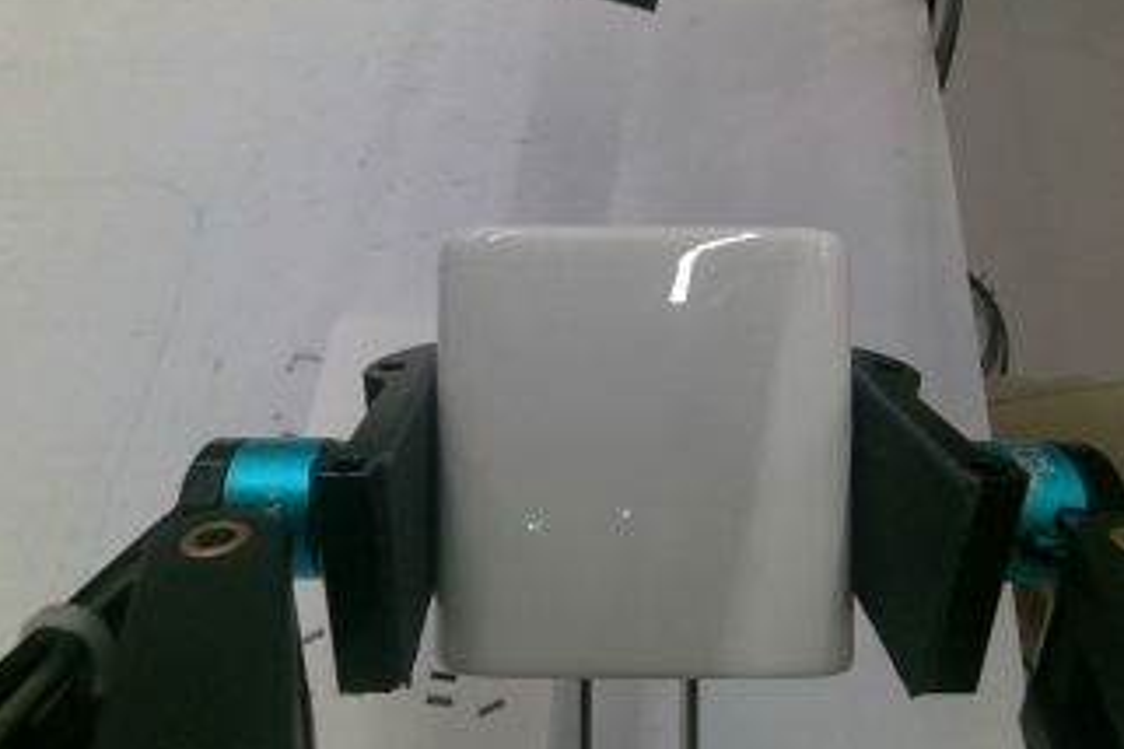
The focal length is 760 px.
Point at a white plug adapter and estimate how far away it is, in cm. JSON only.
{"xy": [649, 379], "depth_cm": 7.6}
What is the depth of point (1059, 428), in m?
0.375
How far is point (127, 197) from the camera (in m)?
0.327
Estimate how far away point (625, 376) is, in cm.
7.6
